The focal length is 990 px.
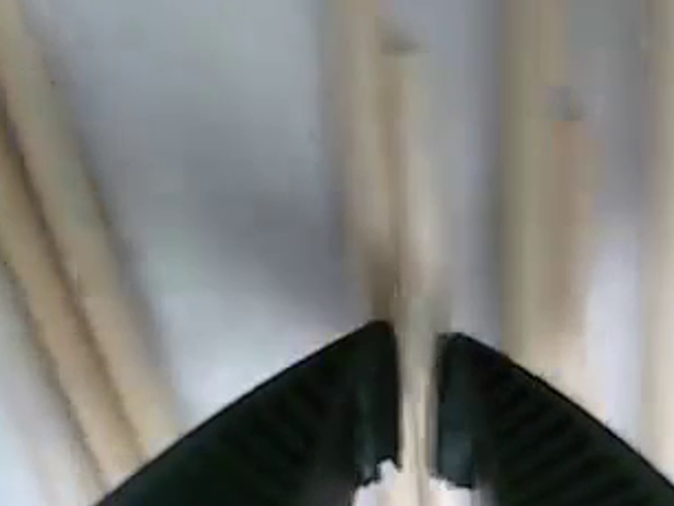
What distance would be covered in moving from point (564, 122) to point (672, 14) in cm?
2.0

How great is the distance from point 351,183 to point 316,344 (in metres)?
0.024

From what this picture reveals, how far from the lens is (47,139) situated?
0.130m

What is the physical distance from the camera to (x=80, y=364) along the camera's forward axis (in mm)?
142

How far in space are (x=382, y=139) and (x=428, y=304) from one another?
0.025m

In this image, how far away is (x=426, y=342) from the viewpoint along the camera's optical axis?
140 mm

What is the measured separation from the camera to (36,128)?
129 mm

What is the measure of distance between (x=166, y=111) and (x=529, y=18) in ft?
0.159

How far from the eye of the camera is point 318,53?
5.06 inches

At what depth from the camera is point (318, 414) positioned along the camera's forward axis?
114mm

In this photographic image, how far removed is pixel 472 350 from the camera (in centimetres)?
12.6

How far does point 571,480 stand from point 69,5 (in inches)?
3.31

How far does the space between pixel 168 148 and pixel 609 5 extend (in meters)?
0.060

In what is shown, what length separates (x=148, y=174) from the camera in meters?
0.133

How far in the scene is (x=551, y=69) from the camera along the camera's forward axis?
12.6 cm

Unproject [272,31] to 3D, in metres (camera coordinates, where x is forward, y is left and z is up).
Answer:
(0.129, 0.008, 0.029)

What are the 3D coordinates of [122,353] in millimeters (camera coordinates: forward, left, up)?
(140, 29, -13)

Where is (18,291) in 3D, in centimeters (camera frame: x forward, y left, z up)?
(13.8, 4.2, -0.5)
